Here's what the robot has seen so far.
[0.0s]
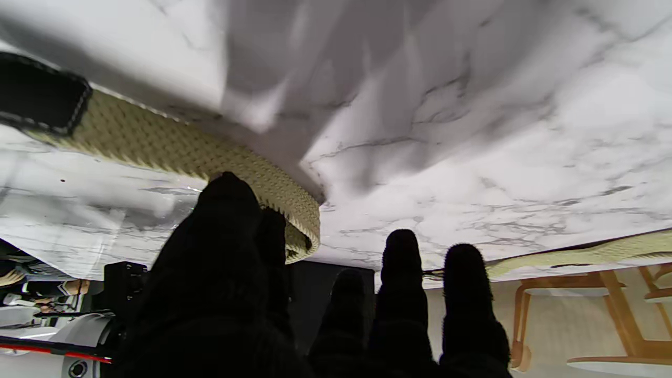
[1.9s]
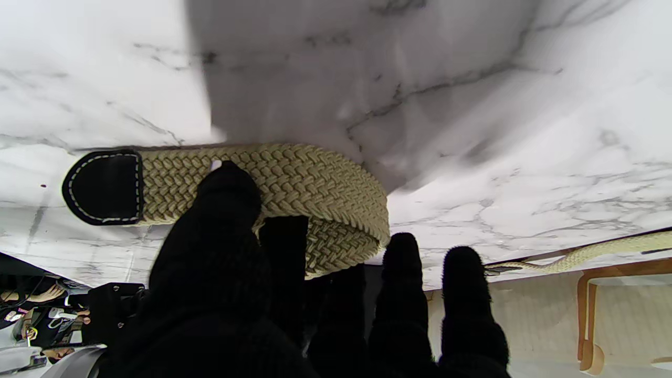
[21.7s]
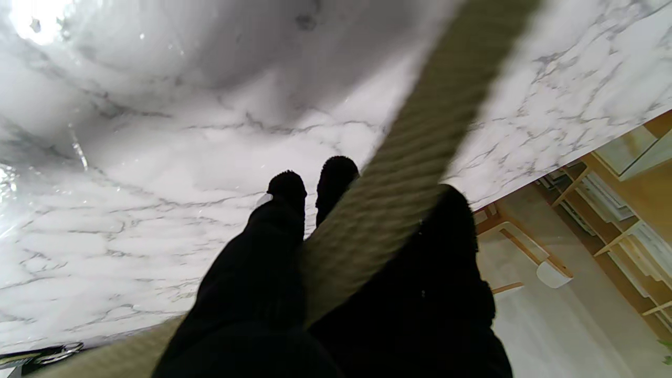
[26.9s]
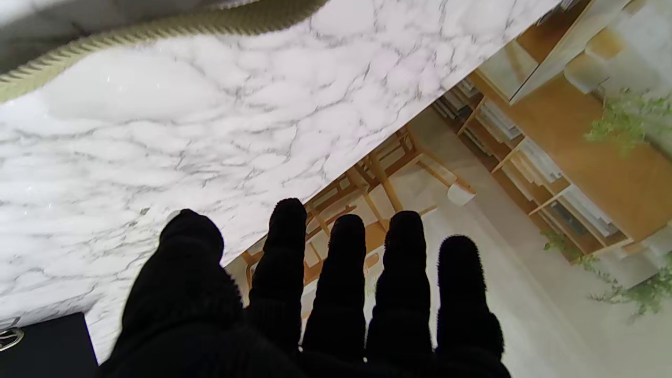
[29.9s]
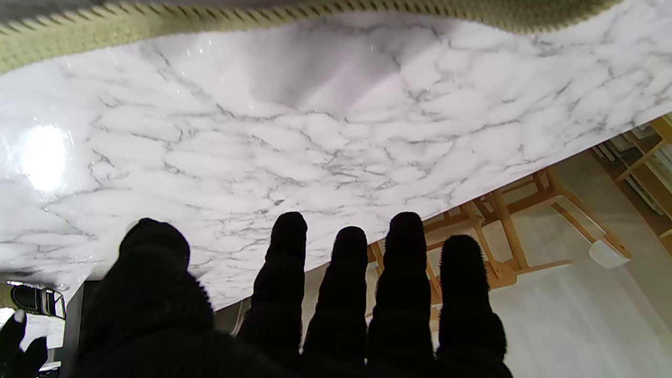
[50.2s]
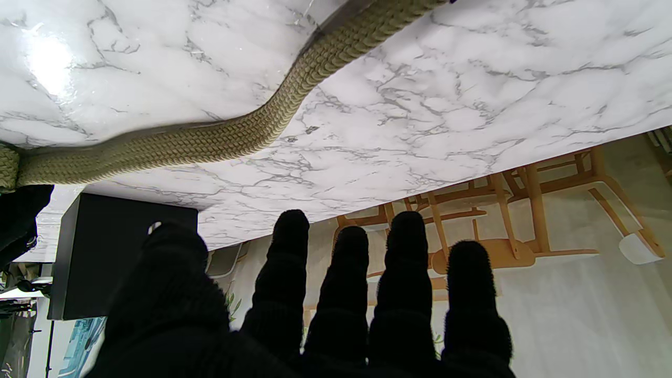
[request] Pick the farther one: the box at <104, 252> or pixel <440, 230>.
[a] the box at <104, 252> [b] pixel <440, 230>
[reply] [b]
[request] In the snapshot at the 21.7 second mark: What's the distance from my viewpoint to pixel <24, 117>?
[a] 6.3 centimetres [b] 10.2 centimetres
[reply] [b]
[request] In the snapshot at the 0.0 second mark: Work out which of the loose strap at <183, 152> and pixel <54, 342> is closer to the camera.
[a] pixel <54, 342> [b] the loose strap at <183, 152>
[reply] [b]
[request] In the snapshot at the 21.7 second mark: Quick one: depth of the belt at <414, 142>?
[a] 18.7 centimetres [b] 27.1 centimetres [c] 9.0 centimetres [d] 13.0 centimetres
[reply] [c]
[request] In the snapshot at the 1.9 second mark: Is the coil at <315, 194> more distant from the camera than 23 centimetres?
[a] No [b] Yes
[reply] [a]
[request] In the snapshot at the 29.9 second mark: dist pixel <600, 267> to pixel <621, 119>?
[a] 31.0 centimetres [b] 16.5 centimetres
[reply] [a]
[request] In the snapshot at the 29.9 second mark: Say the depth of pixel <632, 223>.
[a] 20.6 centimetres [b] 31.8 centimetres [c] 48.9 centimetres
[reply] [c]
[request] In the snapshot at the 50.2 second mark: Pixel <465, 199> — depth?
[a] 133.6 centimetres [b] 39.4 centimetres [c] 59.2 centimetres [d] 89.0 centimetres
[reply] [c]
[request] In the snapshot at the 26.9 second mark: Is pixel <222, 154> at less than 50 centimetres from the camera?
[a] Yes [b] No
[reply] [a]
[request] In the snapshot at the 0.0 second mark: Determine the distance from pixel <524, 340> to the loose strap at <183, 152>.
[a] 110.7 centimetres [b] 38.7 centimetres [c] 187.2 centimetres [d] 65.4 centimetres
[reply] [d]
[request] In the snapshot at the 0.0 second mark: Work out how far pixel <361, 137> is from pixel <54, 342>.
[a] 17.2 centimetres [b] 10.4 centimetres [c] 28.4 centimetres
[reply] [c]
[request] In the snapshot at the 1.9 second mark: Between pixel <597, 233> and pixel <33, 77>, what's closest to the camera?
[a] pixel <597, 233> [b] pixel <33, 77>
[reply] [b]
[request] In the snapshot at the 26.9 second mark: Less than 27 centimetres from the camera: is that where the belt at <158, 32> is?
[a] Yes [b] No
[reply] [a]
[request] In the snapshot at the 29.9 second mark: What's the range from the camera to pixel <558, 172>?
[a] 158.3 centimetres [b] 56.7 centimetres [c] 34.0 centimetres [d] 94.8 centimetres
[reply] [b]
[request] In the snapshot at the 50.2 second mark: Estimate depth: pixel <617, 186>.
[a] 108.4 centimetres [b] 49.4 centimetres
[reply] [b]
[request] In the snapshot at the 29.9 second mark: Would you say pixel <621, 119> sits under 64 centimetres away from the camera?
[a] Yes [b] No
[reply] [a]
